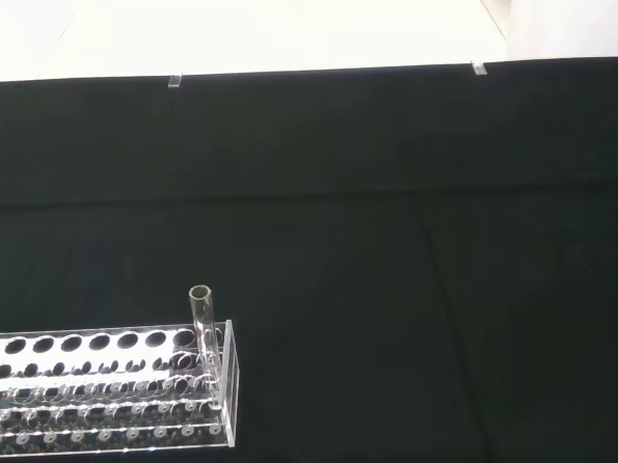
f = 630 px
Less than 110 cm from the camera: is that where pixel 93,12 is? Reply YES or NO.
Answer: NO.
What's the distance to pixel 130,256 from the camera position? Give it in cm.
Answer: Depth: 72.6 cm.
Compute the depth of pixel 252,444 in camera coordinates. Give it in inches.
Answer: The camera is 21.7 in from pixel 252,444.
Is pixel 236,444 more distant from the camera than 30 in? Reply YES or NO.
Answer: NO.
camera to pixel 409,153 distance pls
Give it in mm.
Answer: Roughly 873 mm from the viewpoint.
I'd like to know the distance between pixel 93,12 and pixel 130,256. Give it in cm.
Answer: Roughly 189.7 cm.
